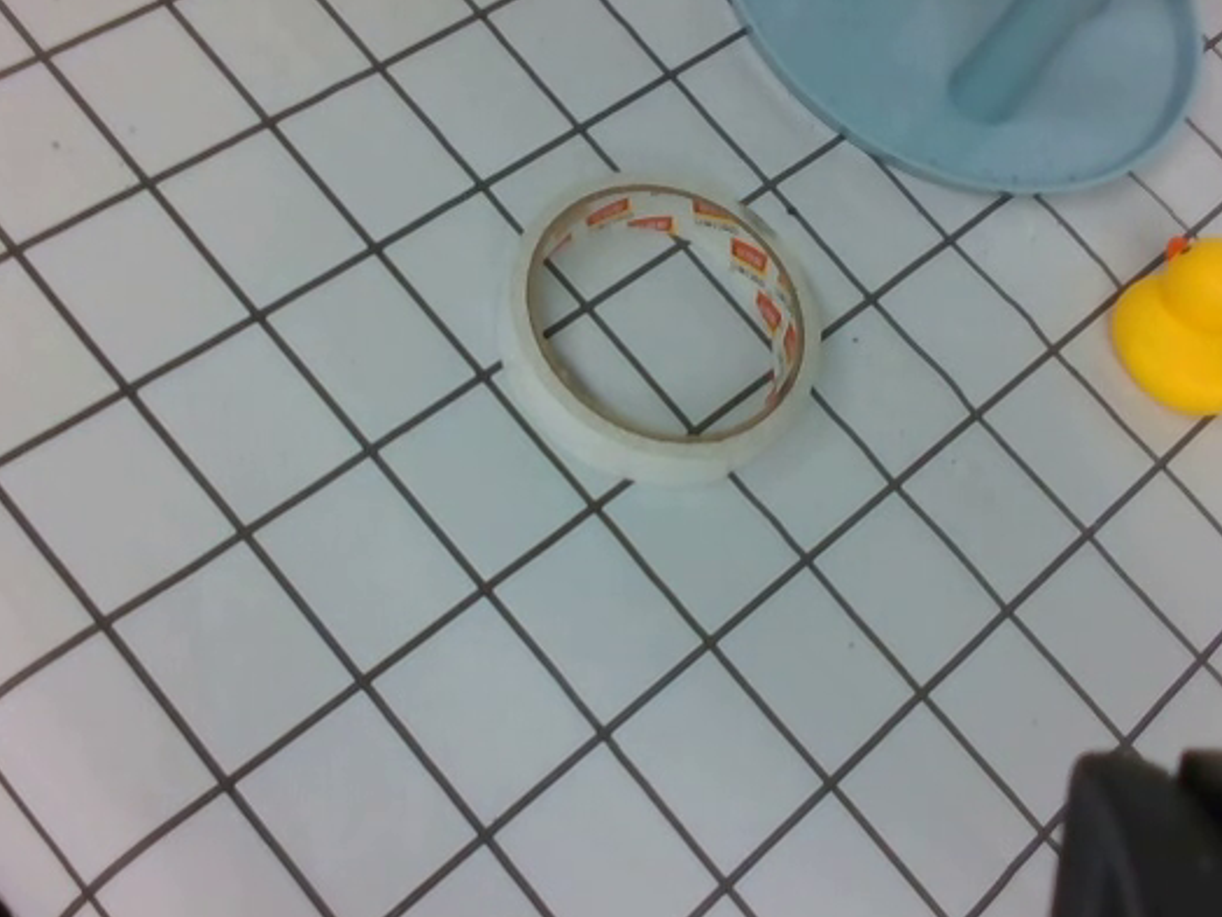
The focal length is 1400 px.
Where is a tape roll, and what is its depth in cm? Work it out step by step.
Position in the image: (626, 204)
Edge pixels: (506, 291), (812, 375)
Apparent span = √((812 − 506)² + (375 − 291)²) = 317 px
Real span ≈ 9.0 cm
Depth = focal length × real span ÷ apparent span = 1400 × 9.0 ÷ 317 = 39.7 cm
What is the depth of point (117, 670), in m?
0.338
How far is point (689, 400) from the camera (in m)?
0.409
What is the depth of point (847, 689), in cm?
38.8
